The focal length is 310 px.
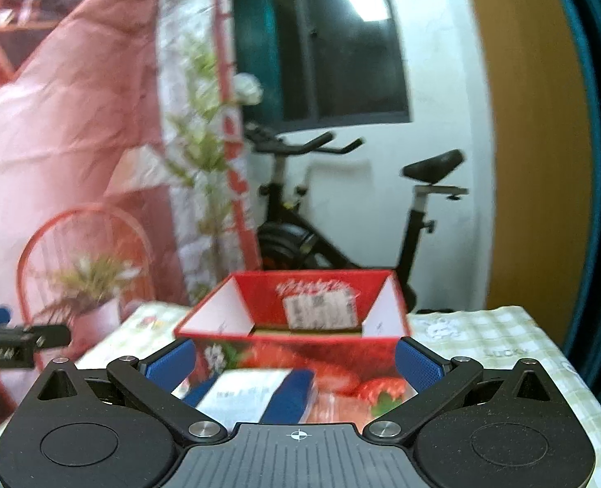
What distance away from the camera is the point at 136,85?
693 millimetres

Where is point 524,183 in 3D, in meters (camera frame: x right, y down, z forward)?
(0.554, -0.162, 0.601)

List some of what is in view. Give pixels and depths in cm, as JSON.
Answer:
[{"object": "white-and-blue soft pack", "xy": [252, 392], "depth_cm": 28.8}, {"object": "red box", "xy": [309, 349], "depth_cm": 34.0}, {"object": "checked tablecloth", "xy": [495, 349], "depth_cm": 44.2}]

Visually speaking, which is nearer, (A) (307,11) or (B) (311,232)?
(B) (311,232)

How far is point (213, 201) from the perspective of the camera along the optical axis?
1.031 m

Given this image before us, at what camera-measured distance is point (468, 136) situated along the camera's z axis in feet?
3.729

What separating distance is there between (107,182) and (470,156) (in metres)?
1.343

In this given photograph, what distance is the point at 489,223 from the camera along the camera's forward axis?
36.07 inches

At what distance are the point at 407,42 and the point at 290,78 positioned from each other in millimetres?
709

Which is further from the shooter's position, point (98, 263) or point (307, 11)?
point (307, 11)

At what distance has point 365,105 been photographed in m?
1.420

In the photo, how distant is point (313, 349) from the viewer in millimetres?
339

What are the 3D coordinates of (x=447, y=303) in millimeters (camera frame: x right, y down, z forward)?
(719, 278, 1360)

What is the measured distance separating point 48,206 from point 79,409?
0.695 metres

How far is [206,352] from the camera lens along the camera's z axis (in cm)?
37.0

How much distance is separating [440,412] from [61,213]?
0.760m

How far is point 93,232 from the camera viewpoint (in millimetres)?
624

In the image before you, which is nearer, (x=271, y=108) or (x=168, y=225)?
(x=168, y=225)
